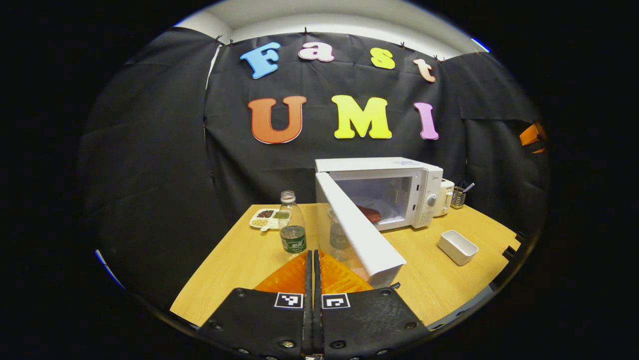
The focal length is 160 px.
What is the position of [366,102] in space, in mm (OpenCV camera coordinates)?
(276, -512, 774)

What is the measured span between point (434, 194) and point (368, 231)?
0.42 meters

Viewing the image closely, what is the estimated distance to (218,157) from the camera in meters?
0.71

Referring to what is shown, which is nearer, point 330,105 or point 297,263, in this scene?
point 297,263

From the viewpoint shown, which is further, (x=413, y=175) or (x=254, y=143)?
(x=254, y=143)

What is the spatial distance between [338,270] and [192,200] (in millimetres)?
797

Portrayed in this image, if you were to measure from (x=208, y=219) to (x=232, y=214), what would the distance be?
148 mm

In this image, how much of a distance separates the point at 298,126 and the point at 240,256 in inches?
27.22

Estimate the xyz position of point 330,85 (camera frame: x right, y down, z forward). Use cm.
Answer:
(7.0, -60.7, 72.9)

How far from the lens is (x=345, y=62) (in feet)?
2.26

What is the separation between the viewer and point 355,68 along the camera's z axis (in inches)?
27.84

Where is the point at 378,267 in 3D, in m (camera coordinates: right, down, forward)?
(0.046, 0.074, 0.099)

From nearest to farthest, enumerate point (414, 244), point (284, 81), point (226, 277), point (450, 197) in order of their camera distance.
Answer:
1. point (226, 277)
2. point (414, 244)
3. point (450, 197)
4. point (284, 81)

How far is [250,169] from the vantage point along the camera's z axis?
0.76 m

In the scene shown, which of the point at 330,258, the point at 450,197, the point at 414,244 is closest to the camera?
the point at 330,258

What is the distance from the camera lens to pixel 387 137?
82.4 centimetres

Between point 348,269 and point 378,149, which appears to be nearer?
point 348,269

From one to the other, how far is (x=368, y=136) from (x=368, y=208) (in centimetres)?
48.7

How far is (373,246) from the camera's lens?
12.4 centimetres

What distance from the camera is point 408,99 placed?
0.77m

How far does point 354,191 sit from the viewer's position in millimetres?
627

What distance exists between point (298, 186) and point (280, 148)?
0.24 metres

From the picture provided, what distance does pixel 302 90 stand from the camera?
0.72 meters
